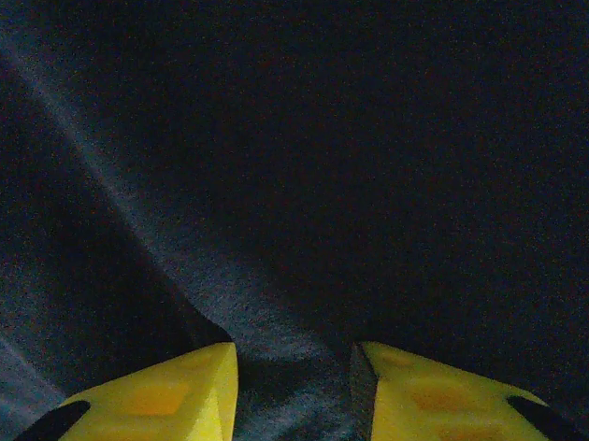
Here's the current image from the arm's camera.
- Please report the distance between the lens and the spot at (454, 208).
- about 2.7 inches
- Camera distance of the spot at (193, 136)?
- about 2.7 inches
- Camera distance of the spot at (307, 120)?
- about 2.5 inches
